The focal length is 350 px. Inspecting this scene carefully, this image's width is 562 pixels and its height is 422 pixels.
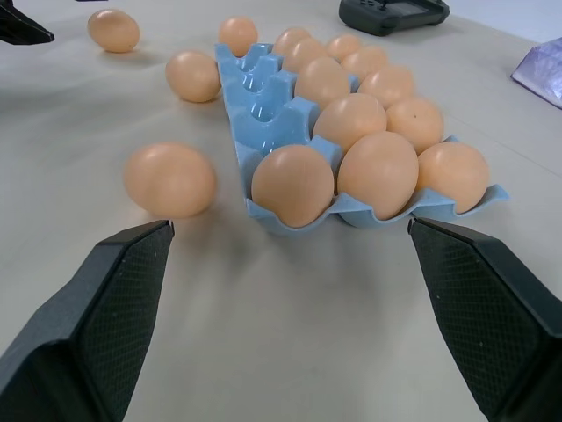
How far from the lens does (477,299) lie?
0.071 metres

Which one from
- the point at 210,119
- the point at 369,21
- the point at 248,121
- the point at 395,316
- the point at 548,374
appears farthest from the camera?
the point at 369,21

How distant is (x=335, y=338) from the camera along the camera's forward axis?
14.1cm

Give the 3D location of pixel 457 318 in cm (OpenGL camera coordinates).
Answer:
(4.2, -2.5, -7.8)

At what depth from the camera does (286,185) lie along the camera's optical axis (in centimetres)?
16.0

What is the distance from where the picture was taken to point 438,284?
0.088 meters

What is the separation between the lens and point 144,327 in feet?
0.259

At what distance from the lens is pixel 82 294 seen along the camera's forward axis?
6.1 cm

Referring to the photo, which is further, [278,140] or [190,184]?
[278,140]

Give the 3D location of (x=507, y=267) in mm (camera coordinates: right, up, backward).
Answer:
(46, -12, -68)

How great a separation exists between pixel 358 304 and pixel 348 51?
0.806 ft

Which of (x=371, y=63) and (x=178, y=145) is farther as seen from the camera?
(x=371, y=63)

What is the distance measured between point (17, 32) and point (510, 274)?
12.18 inches

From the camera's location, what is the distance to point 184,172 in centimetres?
17.0

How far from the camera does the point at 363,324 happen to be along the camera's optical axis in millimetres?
147

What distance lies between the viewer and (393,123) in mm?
215

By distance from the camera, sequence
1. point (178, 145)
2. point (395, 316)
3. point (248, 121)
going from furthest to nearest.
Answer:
point (248, 121), point (178, 145), point (395, 316)

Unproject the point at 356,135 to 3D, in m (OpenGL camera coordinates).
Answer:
(0.048, 0.043, -0.202)

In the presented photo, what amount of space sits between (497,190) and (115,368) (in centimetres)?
20.5

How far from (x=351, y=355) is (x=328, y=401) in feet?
0.068

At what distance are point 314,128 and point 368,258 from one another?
8.7cm

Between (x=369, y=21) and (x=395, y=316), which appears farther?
(x=369, y=21)

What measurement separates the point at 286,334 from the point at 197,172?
0.290ft
